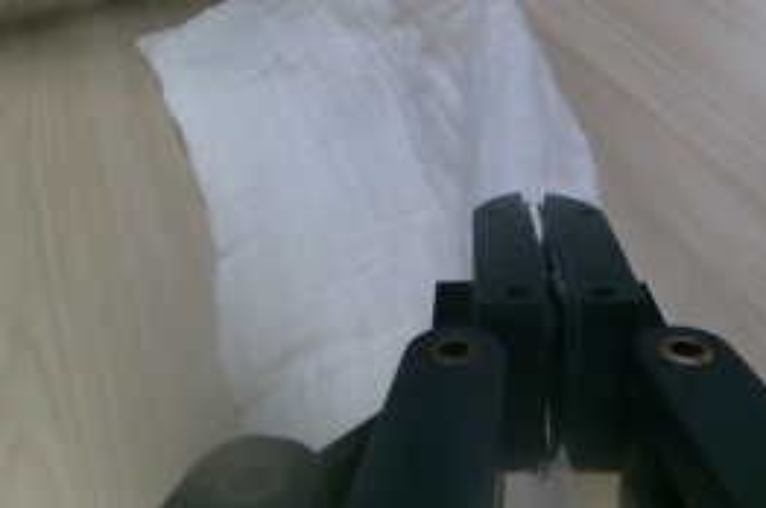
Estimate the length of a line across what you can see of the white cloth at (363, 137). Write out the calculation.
True span ≈ 12.8 cm
Edges: (217, 260), (518, 9)
Span in the image = sqrt((518 - 217)^2 + (260 - 9)^2) = 392 px
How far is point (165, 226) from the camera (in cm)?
22.4
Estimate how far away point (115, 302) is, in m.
0.205
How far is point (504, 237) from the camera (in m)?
0.093
